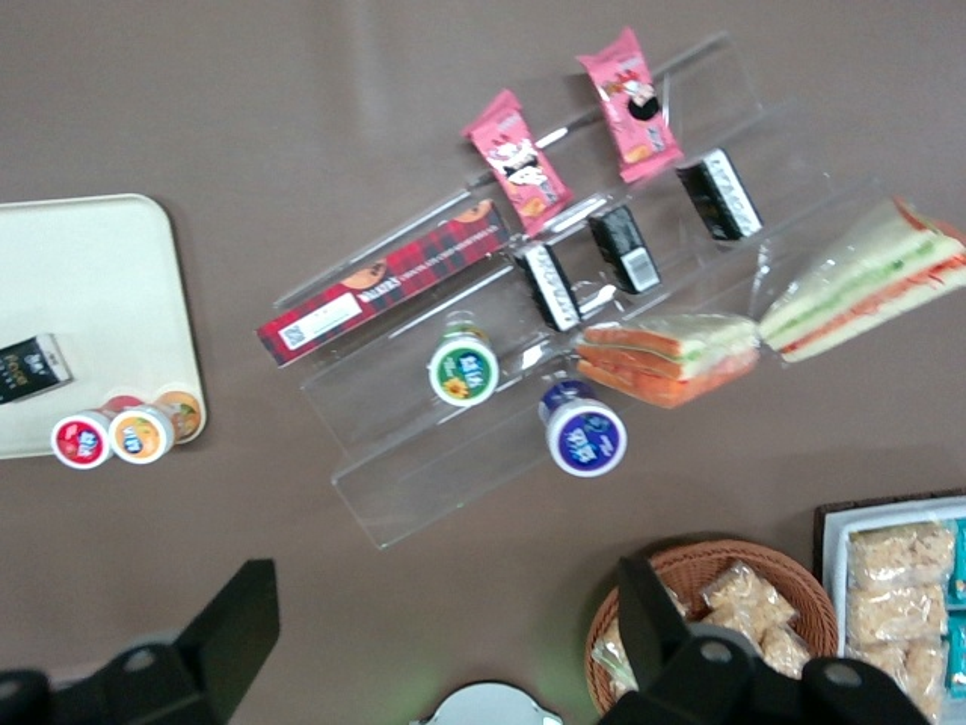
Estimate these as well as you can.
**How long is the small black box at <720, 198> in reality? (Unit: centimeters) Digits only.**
7.3

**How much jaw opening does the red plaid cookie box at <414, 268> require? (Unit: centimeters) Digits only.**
4.2

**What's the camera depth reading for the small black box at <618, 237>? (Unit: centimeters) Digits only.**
47.1

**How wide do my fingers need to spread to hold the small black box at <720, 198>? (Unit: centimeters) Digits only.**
4.4

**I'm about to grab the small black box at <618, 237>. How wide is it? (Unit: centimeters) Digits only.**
3.2

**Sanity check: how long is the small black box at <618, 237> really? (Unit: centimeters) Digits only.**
7.1

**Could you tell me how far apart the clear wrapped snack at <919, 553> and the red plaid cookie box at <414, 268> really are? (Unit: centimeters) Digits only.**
62.4

